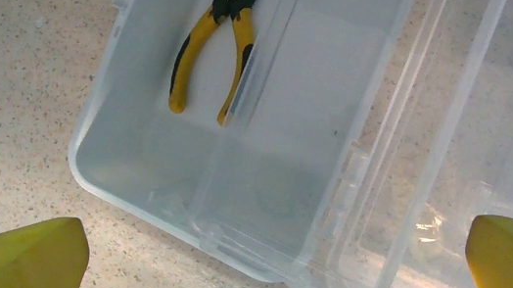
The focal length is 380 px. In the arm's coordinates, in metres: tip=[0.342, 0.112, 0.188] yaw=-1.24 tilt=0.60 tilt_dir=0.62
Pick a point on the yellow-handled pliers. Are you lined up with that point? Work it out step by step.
Yellow-handled pliers: at (242, 30)
Spot straight below the gripper: (323, 172)
Error right in the image ≈ -0.053 m
Error up in the image ≈ 0.100 m
Image right, in the arm's axes = (cos(yaw), sin(yaw)) = (cos(-1.24), sin(-1.24)) = (0.325, -0.946)
Image up, in the arm's axes = (-sin(yaw), cos(yaw)) = (0.946, 0.325)
Move = error right * image right + error up * image up = -0.053 * (0.325, -0.946) + 0.100 * (0.946, 0.325) = (0.077, 0.083) m
Target = tip + move = (0.342, 0.112) + (0.077, 0.083) = (0.419, 0.195) m
Distance to move = sqrt(0.077^2 + 0.083^2) = 0.113 m
Lined up (within 0.02 m)? 0.113 >= 0.02, so no
